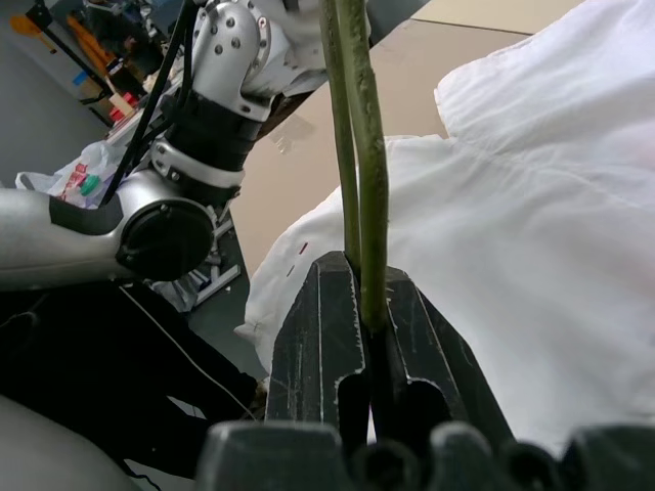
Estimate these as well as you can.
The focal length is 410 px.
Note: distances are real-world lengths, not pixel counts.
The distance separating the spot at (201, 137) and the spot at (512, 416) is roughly 241 mm.
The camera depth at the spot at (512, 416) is 201 mm.
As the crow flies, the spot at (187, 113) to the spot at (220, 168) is 41 mm.
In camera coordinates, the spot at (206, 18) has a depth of 235 mm.
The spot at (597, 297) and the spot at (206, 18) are 268 mm apart.
